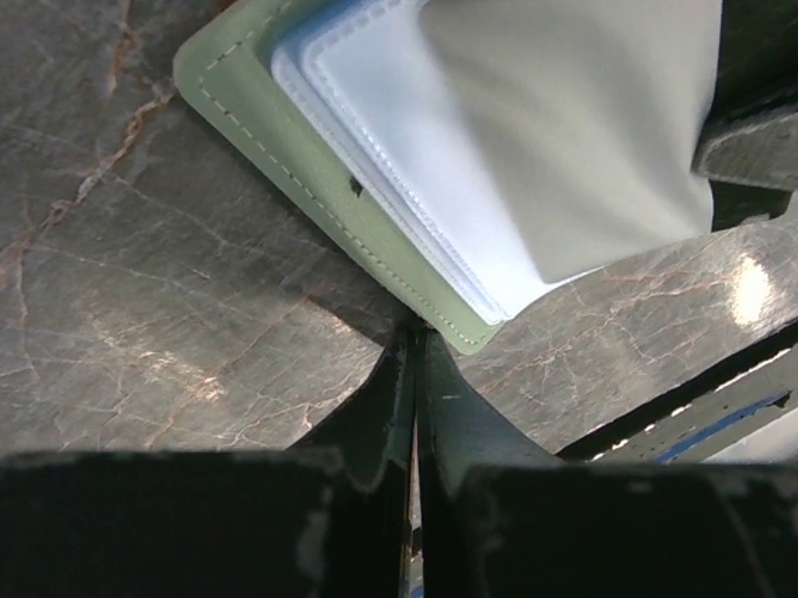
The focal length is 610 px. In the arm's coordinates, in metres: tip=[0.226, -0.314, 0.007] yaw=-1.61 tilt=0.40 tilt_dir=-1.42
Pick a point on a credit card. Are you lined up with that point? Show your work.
Credit card: pixel (578, 93)
Spot straight below the gripper: (414, 335)
Offset right in the picture ≈ 0.023 m
Offset up in the picture ≈ 0.069 m
Picture right, in the arm's axes = (cos(yaw), sin(yaw)) = (cos(-1.61), sin(-1.61)) = (-0.039, -0.999)
Picture up, in the arm's axes = (-sin(yaw), cos(yaw)) = (0.999, -0.039)
Move = offset right × picture right + offset up × picture up = 0.023 × (-0.039, -0.999) + 0.069 × (0.999, -0.039) = (0.068, -0.026) m
Target = tip + move = (0.226, -0.314) + (0.068, -0.026) = (0.294, -0.340) m
Length of the move = √(0.068² + (-0.026)²) = 0.073 m
Lined up (within 0.02 m)? 0.073 ≥ 0.02, so no
